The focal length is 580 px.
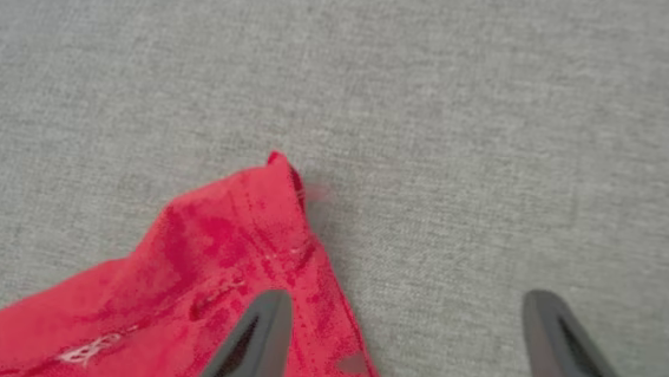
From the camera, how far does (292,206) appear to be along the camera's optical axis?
16.6cm

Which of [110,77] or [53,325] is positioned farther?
[110,77]

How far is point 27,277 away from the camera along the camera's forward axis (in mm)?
190

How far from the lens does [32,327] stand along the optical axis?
0.585 ft

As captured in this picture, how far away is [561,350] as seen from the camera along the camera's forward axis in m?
0.085

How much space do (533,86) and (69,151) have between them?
15.4cm

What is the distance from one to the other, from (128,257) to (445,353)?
9.6 centimetres

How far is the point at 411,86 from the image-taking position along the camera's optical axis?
187mm

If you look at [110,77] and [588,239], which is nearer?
[588,239]

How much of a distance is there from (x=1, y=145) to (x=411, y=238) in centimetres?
15.0

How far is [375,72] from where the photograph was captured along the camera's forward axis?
0.192m

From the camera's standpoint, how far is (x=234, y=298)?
167 mm

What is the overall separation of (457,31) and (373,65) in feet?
0.096

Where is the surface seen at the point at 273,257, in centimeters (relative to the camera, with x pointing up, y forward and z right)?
(-2.0, 16.9, -1.8)

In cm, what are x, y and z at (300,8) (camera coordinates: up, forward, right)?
(6.1, 21.3, -1.1)

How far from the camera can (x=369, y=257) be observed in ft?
0.540

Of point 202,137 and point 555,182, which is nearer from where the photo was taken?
point 555,182

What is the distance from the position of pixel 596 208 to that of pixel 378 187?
63mm

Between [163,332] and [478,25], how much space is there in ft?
0.448

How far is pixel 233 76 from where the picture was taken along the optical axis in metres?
0.205

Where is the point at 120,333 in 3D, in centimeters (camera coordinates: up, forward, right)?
(-4.3, 17.3, -6.3)
